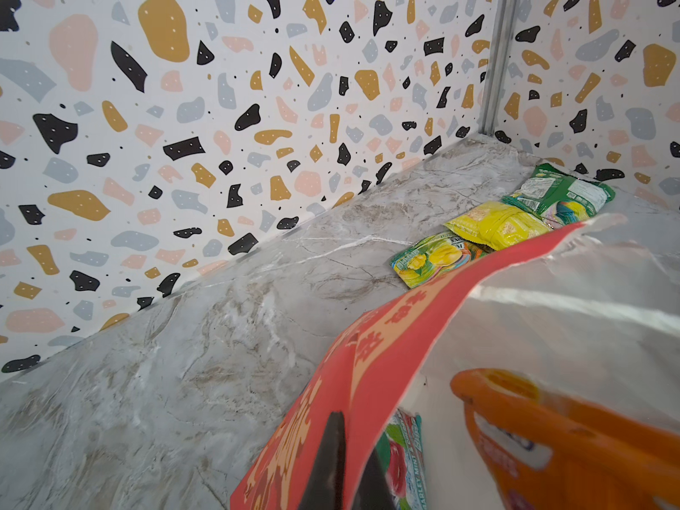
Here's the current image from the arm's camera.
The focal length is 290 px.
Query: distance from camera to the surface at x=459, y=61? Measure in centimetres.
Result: 61.1cm
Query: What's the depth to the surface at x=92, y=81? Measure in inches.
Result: 14.7in
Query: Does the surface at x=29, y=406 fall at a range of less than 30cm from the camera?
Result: no
